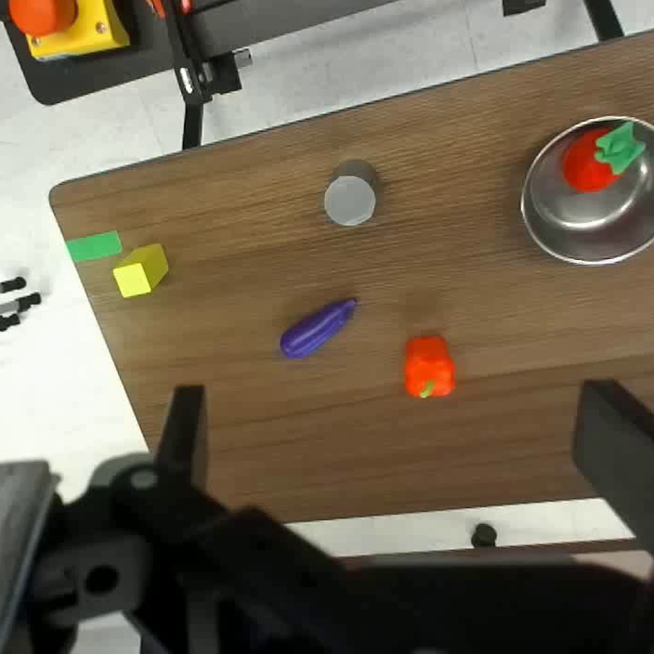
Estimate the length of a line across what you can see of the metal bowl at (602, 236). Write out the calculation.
Physical size ≈ 12.2 cm
Opposite edges: (562, 131), (643, 249)
Size in the image = sqrt((643 - 562)^2 + (249 - 131)^2) = 143 px
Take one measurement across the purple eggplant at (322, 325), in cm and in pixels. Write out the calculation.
Physical size ≈ 8.9 cm
Opposite edges: (282, 352), (357, 302)
Size in the image = sqrt((357 - 282)^2 + (352 - 302)^2) = 90 px
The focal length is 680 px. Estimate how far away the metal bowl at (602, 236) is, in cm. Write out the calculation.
Distance from the camera = focal length * physical size / size in the image = 680 * 12.2 / 143 = 58.0 cm
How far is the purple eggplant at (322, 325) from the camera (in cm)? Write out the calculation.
Distance from the camera = focal length * physical size / size in the image = 680 * 8.9 / 90 = 67.2 cm
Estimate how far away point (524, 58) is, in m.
1.143
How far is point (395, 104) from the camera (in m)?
0.585
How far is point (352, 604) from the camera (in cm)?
7.9
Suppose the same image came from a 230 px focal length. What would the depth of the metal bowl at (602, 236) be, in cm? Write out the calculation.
Distance from the camera = focal length * physical size / size in the image = 230 * 12.2 / 143 = 19.6 cm
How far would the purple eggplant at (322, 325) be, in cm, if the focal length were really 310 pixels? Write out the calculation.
Distance from the camera = focal length * physical size / size in the image = 310 * 8.9 / 90 = 30.7 cm
